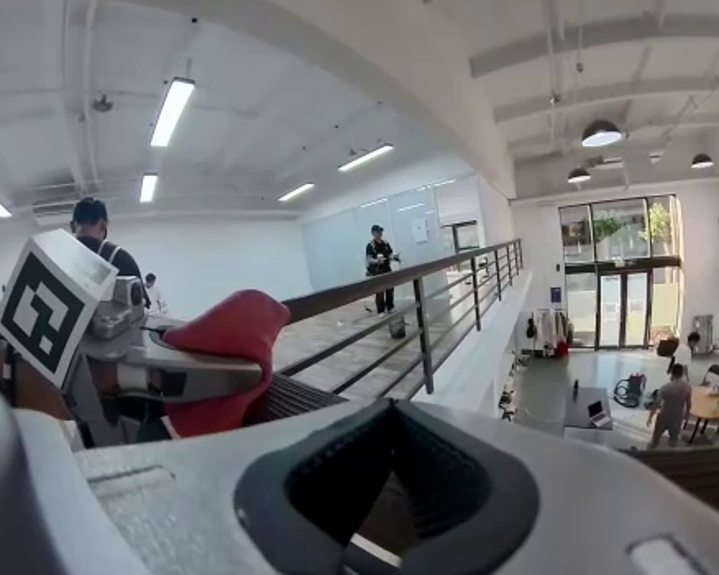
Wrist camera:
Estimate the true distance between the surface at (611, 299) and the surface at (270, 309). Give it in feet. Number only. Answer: 26.7
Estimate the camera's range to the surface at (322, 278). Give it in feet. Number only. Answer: 21.8
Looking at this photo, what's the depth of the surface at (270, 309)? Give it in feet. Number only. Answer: 0.7
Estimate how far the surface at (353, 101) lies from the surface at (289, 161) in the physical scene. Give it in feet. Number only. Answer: 7.8
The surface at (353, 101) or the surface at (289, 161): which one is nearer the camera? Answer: surface at (353, 101)
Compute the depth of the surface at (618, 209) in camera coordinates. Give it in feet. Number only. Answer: 13.7
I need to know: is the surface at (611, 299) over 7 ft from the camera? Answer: Yes
